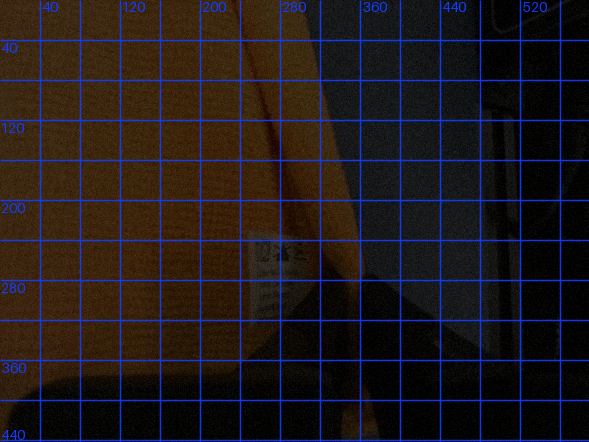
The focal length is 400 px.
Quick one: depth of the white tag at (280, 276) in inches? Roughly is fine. 4 in.
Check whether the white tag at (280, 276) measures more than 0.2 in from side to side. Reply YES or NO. YES.
